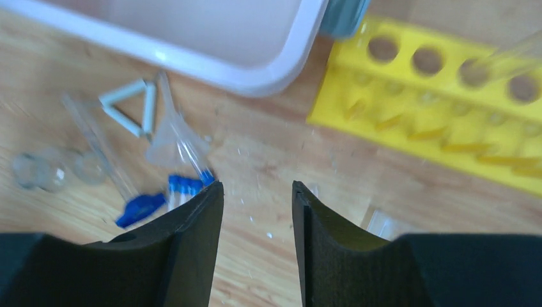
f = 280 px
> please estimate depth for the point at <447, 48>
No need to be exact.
19 cm.
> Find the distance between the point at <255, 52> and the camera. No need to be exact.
30 cm.
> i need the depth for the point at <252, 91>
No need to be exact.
16 cm.
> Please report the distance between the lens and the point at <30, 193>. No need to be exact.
34 cm.
